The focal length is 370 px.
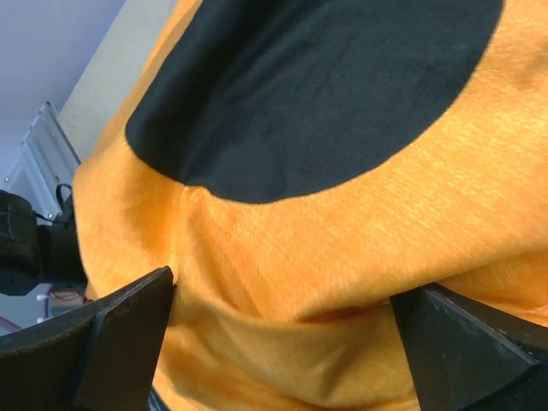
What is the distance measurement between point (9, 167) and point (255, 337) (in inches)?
26.11

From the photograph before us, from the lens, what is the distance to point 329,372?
12.0 cm

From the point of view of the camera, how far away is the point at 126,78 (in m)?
0.484

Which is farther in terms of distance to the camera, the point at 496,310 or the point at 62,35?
the point at 62,35

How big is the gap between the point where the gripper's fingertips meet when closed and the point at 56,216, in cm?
44.2

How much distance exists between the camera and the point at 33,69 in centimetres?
54.7

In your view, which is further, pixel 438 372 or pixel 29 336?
pixel 438 372

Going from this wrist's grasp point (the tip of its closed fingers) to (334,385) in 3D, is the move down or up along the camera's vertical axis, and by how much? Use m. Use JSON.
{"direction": "down", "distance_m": 0.031}

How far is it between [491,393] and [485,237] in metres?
0.041

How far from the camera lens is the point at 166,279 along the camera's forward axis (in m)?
0.136

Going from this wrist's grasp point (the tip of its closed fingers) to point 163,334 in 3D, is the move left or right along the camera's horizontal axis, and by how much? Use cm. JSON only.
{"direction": "left", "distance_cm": 4.2}

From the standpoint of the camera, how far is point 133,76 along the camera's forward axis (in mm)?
477

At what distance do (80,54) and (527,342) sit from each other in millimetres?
653

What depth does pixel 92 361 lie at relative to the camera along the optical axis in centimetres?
8.4

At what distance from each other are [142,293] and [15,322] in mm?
511

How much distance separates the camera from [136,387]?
0.359 feet

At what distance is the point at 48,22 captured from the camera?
1.703 feet

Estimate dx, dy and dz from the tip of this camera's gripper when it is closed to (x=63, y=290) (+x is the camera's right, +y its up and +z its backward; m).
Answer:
(-0.253, -0.073, -0.298)

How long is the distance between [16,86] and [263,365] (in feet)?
1.999

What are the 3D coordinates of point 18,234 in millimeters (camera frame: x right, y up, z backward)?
(-232, -26, -341)

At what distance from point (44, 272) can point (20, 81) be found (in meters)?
0.334

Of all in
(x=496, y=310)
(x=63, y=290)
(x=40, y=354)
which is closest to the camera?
(x=40, y=354)

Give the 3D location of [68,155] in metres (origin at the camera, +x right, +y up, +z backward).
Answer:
(-0.285, 0.069, -0.523)

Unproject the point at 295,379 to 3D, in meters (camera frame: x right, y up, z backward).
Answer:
(0.007, -0.057, -0.119)

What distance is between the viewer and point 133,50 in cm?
48.9

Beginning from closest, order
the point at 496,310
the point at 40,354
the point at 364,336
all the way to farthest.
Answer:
the point at 40,354 → the point at 496,310 → the point at 364,336

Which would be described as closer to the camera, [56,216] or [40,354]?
[40,354]
